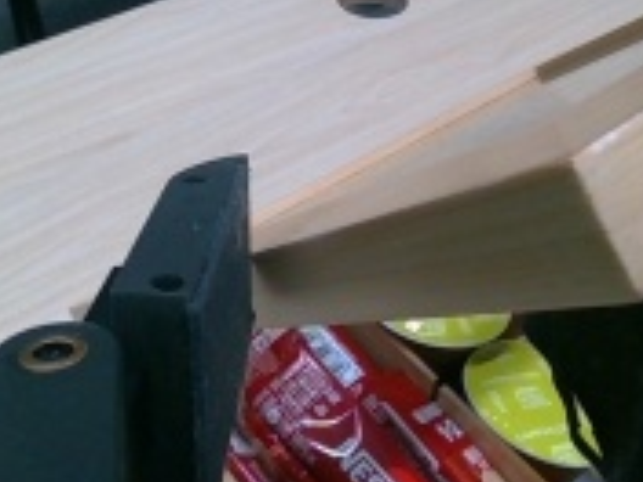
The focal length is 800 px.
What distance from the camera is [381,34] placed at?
1.693ft

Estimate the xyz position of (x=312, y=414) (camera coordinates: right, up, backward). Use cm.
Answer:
(-0.3, -5.1, -23.8)

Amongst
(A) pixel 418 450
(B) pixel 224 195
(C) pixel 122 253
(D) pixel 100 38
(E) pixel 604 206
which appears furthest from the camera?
(D) pixel 100 38

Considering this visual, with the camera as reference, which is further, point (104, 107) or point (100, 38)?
point (100, 38)

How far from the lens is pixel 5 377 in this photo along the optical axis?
6.9 centimetres

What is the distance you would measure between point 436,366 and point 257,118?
0.236 m

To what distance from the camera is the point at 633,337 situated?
0.080 m

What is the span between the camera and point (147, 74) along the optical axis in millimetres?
479

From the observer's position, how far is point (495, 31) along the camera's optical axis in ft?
1.722

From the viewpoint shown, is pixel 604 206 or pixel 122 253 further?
pixel 122 253

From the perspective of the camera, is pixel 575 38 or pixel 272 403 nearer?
pixel 272 403

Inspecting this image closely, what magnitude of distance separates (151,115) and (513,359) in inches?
10.70

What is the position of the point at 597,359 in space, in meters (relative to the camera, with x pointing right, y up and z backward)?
(0.031, -0.013, -0.090)

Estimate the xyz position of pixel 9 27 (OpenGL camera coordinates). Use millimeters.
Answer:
(-647, 444, -1621)

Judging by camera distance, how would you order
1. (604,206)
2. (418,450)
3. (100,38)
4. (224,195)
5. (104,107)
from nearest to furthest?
1. (604,206)
2. (224,195)
3. (418,450)
4. (104,107)
5. (100,38)

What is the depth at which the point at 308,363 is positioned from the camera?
0.811ft

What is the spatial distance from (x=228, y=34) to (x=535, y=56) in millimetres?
200

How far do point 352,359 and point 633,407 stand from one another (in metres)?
0.174

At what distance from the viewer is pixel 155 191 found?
41.1cm

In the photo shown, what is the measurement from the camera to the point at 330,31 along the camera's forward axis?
1.702 ft

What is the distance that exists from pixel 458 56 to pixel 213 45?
0.157 meters

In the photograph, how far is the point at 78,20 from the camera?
158.7 cm

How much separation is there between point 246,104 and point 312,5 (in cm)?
11.9
